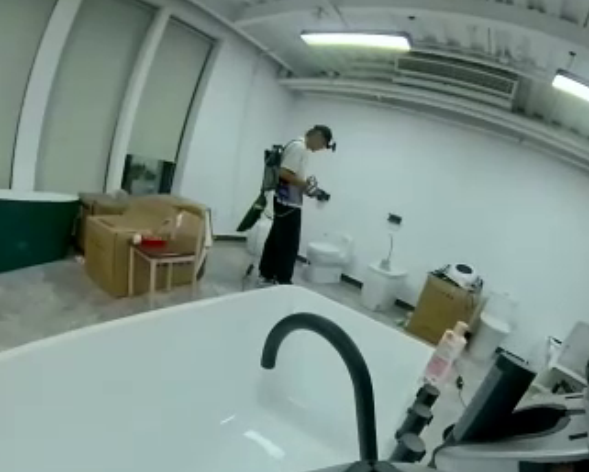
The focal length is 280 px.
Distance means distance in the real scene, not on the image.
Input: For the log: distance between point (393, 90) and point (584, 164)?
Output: It's about 234cm.
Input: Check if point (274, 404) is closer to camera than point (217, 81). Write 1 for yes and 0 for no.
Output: 1
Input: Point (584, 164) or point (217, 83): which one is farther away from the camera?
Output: Farther: point (217, 83)
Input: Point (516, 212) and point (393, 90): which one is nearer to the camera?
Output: point (516, 212)
